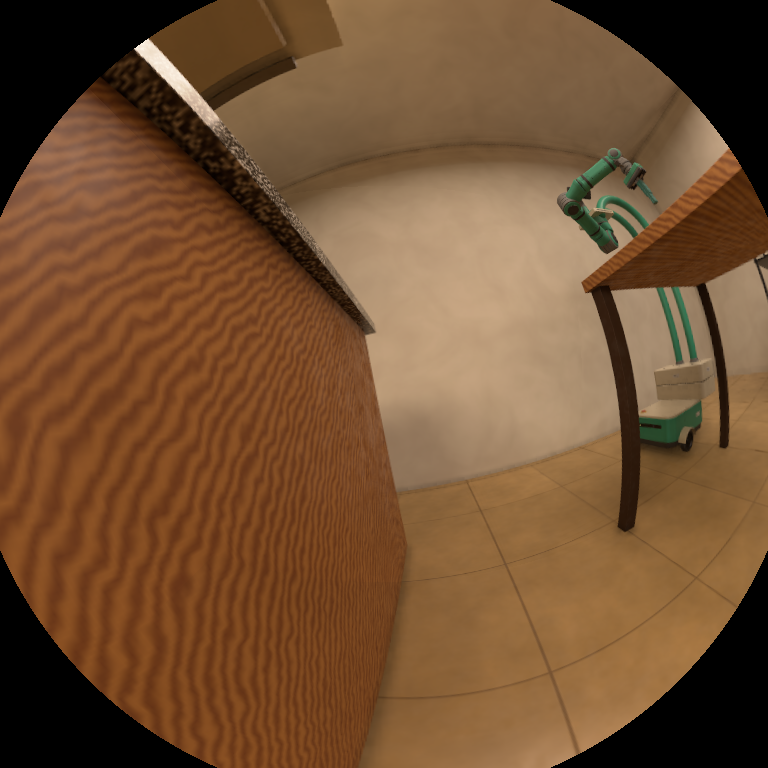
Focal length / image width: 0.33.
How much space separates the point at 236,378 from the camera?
22.3cm

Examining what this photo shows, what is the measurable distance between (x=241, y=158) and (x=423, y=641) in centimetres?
95.8

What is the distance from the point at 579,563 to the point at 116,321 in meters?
1.024

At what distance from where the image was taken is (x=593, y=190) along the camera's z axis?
56.13 inches

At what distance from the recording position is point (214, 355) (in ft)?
0.642

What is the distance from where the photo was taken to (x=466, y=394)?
1.580 metres

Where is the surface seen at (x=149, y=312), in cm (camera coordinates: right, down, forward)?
(-17.3, -5.3, 12.3)

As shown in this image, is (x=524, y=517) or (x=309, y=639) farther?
(x=524, y=517)

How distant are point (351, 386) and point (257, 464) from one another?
424 millimetres

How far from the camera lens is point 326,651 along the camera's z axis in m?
0.192

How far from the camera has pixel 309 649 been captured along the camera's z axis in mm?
169

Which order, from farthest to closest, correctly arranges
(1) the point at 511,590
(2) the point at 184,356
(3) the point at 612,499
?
(3) the point at 612,499 > (1) the point at 511,590 > (2) the point at 184,356

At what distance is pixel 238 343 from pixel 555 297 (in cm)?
200.3

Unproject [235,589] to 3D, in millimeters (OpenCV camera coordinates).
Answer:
(-124, 171, 134)

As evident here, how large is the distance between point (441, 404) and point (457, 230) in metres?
1.334

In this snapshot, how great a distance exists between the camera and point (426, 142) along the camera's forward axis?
1.658m

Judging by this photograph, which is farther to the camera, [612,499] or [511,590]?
[612,499]

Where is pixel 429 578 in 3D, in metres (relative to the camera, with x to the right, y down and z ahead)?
(0.151, 0.644, 0.652)

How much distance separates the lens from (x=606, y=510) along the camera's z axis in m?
0.625

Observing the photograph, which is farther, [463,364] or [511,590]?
[463,364]

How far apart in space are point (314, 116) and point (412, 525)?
300.7 centimetres

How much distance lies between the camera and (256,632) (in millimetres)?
125

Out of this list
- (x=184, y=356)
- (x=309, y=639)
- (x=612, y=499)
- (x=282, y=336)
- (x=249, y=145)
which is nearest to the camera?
(x=184, y=356)
